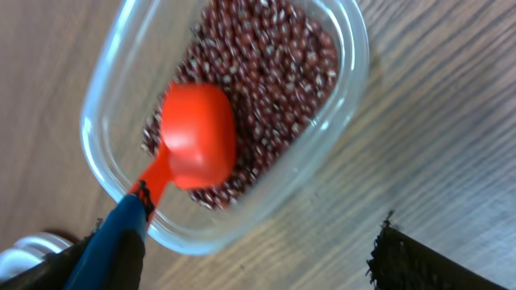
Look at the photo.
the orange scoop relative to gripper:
26 mm to the left, 28 mm up, 56 mm forward
